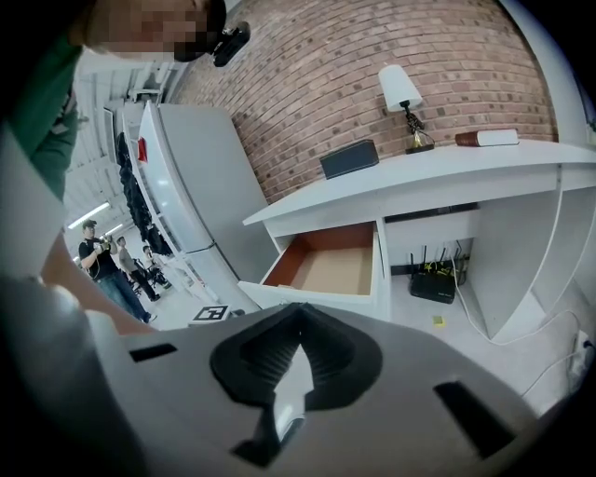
between the dark box @ 349,159 and the surface at 394,209 which is further from camera Answer: The dark box @ 349,159
Say how far the dark box @ 349,159 is from the surface at 212,150. Answer in cm. Answer: 72.3 cm
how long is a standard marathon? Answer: About 42.2 km (26.2 miles)
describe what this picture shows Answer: A fisheye view past a gripper in an indoor space, showing white furniture against a brick wall with a few people in the background.
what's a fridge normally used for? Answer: Keeping food and drinks cold
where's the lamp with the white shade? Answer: It's standing on the white desk, in front of the brick wall.
